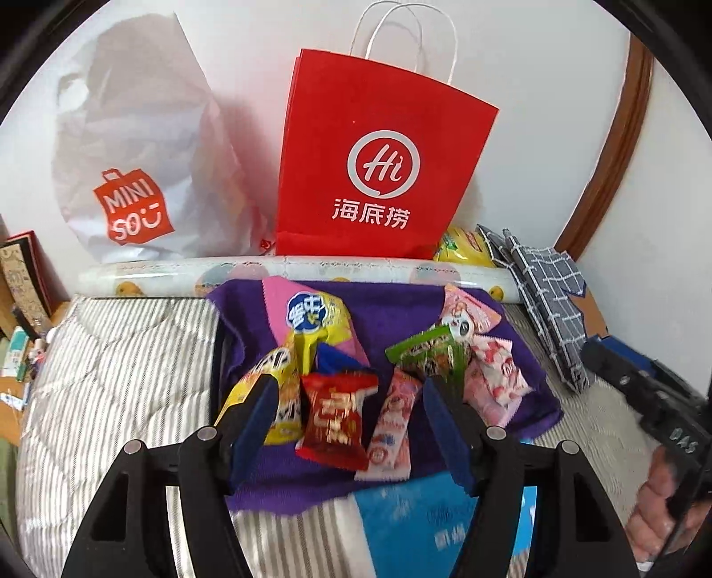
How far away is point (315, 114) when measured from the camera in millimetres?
223

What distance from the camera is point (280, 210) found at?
0.30 m

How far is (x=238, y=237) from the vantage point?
303 mm

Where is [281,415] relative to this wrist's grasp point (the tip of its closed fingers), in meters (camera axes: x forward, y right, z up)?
(0.040, -0.047, -0.037)

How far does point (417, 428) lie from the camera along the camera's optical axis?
0.721 ft

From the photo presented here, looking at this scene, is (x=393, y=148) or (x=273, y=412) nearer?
(x=273, y=412)

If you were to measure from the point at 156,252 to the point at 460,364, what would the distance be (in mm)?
332

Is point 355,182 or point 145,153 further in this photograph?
point 355,182

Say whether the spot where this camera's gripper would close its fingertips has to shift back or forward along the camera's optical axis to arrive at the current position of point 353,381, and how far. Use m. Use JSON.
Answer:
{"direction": "forward", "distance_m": 0.051}

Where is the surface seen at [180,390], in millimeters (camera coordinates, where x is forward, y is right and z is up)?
(200, -151, -72)

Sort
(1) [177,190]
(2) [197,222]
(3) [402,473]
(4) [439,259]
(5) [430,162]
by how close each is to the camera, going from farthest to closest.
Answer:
(4) [439,259], (5) [430,162], (2) [197,222], (1) [177,190], (3) [402,473]

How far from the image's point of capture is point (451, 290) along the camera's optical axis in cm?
32.4

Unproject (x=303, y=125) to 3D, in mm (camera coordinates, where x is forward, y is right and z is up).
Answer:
(229, -48, 186)

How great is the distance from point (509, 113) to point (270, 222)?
44.6 centimetres

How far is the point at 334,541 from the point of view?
14.2cm

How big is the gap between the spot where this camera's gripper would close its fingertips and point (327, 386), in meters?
0.06

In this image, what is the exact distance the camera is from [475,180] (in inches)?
16.44

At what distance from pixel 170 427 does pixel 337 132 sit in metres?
0.32

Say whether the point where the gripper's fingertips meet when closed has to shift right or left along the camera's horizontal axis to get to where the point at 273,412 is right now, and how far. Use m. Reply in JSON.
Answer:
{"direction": "left", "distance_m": 0.031}

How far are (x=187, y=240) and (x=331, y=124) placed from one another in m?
0.20

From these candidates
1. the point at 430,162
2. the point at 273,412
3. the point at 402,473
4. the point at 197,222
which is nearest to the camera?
the point at 273,412

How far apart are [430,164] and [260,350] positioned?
276 mm

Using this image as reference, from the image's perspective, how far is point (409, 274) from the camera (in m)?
0.33

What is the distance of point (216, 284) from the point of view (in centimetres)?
25.9

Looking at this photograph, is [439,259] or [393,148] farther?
[439,259]

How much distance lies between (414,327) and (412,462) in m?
0.15

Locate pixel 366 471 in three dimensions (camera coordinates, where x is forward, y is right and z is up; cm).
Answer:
(16.5, 1.1, -11.2)
